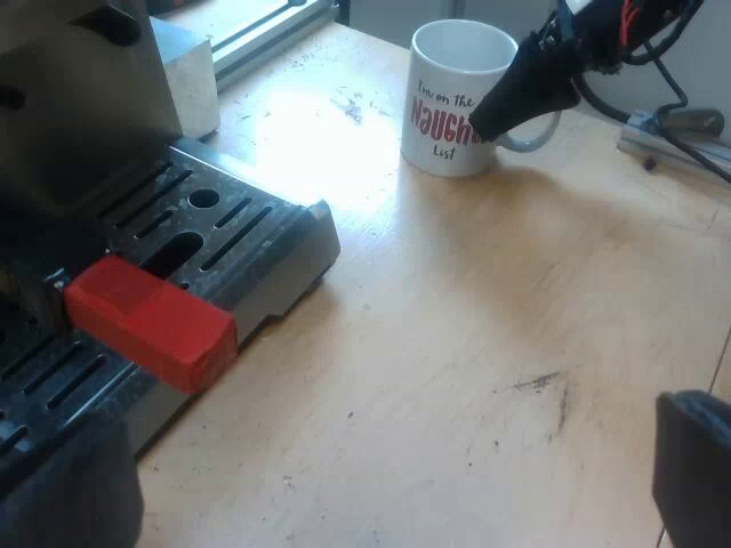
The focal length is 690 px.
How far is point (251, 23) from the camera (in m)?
0.64
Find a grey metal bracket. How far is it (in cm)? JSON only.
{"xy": [644, 142], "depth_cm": 58.6}
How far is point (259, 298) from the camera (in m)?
0.40
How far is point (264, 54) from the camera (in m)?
0.64
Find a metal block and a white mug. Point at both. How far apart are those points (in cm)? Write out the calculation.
Metal block: at (189, 74), depth ~ 51.0 cm
White mug: at (455, 101), depth ~ 50.9 cm
Gap in the image plane ~ 19.5 cm
Depth gap = 51.0 - 50.9 = 0.1 cm
Distance = sqrt(gap in the image plane**2 + depth gap**2) = sqrt(19.5**2 + 0.1**2) = 19.5 cm
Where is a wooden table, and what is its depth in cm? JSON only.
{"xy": [457, 343], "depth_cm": 43.7}
